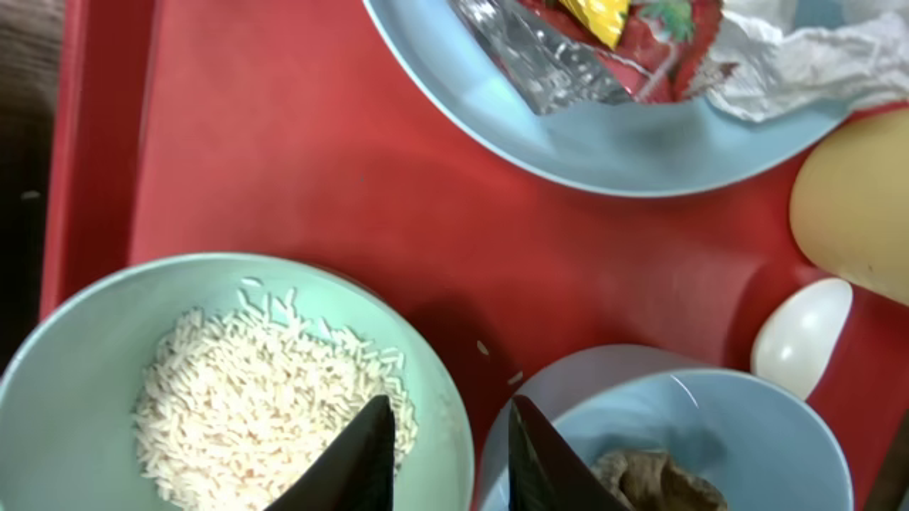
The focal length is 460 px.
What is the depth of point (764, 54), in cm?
12.4
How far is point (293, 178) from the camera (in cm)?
14.9
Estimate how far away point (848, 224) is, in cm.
14.1
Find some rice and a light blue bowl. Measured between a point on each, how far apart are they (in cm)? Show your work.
Rice: at (257, 389), depth: about 15.0 cm
Light blue bowl: at (629, 149), depth: about 15.3 cm
Gap across the image: about 14.6 cm
Depth gap = 15.3 - 15.0 = 0.3 cm
Total distance = sqrt(gap across the image^2 + depth gap^2) = sqrt(14.6^2 + 0.3^2) = 14.6 cm
